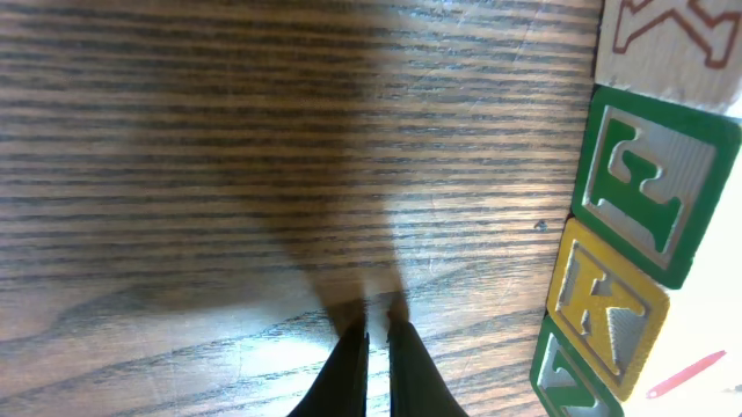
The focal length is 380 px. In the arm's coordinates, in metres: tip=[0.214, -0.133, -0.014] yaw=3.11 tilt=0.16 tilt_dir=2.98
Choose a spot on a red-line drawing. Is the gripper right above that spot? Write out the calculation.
Red-line drawing: pixel (712, 30)
Where the gripper would land: (368, 338)
Gap right in the picture ≈ 0.042 m
Gap up in the picture ≈ 0.072 m
Picture right, in the arm's axes = (cos(yaw), sin(yaw)) = (cos(3.11), sin(3.11)) = (-1.000, 0.032)
Picture up, in the arm's axes = (-sin(yaw), cos(yaw)) = (-0.032, -1.000)
Move = gap right × picture right + gap up × picture up = 0.042 × (-1.000, 0.032) + 0.072 × (-0.032, -1.000) = (-0.044, -0.071) m
Target = tip + move = (0.214, -0.133) + (-0.044, -0.071) = (0.170, -0.204) m
Distance to move = √((-0.044)² + (-0.071)²) = 0.084 m
Lined up (within 0.02 m)? 0.084 ≥ 0.02, so no
